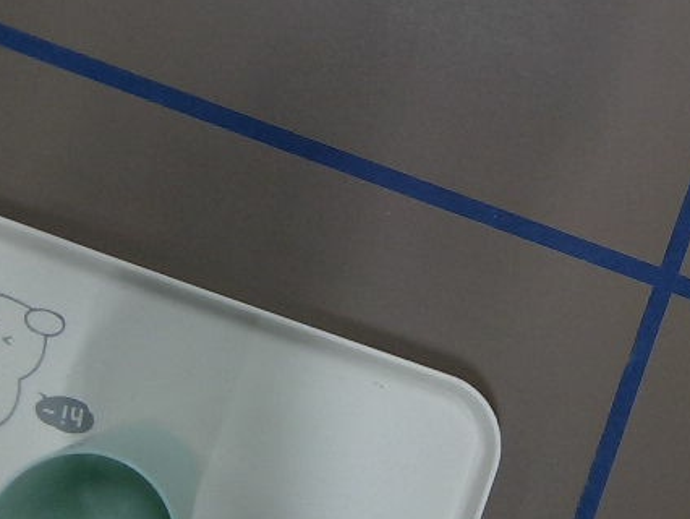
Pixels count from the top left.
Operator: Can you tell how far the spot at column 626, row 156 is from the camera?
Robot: About 37.4 centimeters.
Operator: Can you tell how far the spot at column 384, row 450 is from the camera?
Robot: About 37.5 centimeters.
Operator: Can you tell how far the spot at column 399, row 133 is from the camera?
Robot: About 37.2 centimeters.
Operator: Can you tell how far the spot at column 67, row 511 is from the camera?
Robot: About 36.5 centimeters.
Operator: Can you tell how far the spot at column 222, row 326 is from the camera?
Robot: About 37.2 centimeters.
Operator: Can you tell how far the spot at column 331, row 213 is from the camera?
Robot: About 37.3 centimeters.
